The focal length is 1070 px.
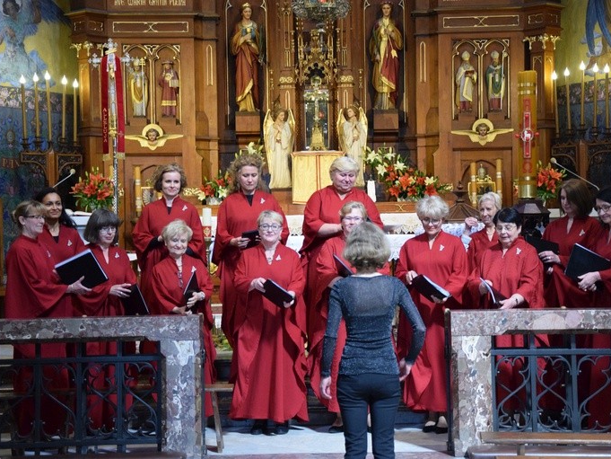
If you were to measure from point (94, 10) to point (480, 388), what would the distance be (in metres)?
7.66

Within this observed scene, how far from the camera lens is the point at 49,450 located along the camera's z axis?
6.35 m

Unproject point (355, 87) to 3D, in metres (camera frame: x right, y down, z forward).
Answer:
(0.58, -1.64, 12.31)

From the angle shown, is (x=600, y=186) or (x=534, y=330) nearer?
(x=534, y=330)

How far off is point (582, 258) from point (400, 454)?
1.59m

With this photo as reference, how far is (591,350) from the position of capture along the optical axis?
5.69 metres

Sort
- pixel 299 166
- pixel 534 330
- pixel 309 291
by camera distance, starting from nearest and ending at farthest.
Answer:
pixel 534 330 → pixel 309 291 → pixel 299 166

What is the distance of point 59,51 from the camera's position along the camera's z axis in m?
12.4

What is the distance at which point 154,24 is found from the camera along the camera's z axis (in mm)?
12071

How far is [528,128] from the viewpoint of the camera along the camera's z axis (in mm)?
8172

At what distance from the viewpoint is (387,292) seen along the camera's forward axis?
4.73 meters

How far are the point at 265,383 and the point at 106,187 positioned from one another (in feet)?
15.6

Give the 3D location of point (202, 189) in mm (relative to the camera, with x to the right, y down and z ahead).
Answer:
(-1072, -410, 11089)

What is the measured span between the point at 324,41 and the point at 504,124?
223 centimetres

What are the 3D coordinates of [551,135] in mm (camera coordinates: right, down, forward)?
(2772, -1062, 11998)

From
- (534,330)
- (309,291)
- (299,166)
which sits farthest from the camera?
(299,166)

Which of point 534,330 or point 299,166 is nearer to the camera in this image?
point 534,330

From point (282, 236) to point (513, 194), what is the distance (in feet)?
17.3

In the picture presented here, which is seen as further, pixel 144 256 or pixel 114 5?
pixel 114 5

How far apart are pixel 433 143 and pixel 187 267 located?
6043 mm

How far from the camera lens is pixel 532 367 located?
5.79 metres

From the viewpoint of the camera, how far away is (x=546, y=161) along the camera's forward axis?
11851 millimetres

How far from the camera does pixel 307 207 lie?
6.99 meters
